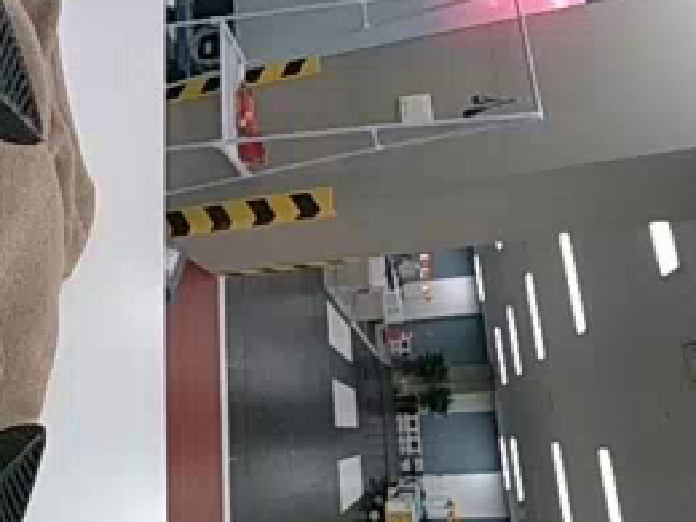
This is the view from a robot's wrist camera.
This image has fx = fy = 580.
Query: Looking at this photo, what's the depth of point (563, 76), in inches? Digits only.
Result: 93.9
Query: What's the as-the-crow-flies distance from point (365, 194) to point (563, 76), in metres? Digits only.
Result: 0.876
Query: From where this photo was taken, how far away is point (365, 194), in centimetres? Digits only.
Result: 238.3
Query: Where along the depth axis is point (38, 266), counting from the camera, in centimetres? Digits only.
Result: 36.0
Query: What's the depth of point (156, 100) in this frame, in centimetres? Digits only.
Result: 73.4
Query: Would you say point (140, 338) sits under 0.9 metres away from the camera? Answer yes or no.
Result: yes
